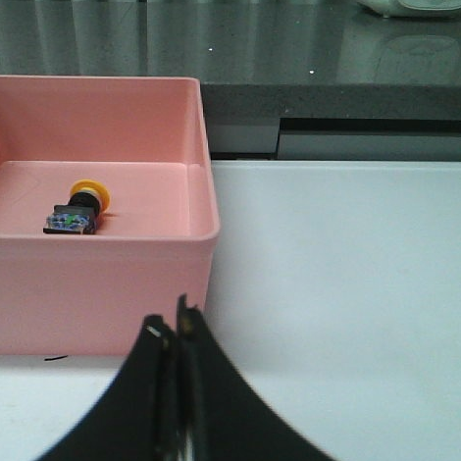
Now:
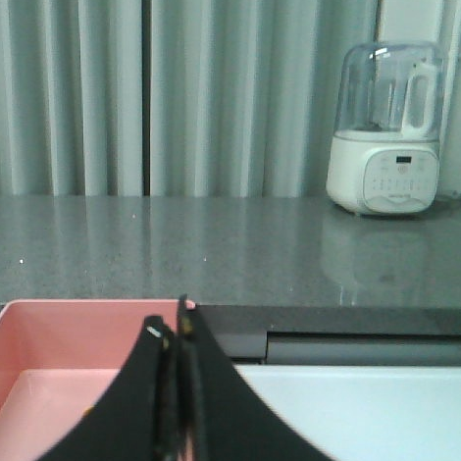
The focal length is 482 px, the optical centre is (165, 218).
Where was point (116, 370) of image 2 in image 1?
[109, 160]
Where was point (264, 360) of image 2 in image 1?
[274, 155]
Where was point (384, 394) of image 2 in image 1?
[407, 182]
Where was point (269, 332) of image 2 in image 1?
[282, 120]
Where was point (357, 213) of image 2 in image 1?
[386, 14]
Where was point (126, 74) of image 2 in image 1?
out of view
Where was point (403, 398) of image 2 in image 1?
[428, 185]
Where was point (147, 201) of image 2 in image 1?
[143, 6]
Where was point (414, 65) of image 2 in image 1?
out of view
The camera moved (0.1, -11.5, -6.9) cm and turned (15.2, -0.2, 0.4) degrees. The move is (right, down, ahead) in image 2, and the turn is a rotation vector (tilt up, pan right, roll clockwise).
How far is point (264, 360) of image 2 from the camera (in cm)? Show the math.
Same point in image 1: (274, 155)
Lens distortion: small
Without the rotation = (274, 155) rotated by (-15.2, 0.2, -0.4) degrees = (276, 283)
Disparity in y = 283 - 360 = -77 px
Pixels from centre = 283 - 218 = 65 px
Depth = (focal length * move down - pixels from centre * move ahead) / disparity = (482 * (-11.5) - 65 * (-6.9)) / (-77) = (-5543 - (-448.5)) / (-77) = -5094.5 / (-77) = 66.2 cm
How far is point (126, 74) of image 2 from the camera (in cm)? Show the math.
Same point in image 1: out of view, so can't triangulate
Depth ≈ 115.8 cm
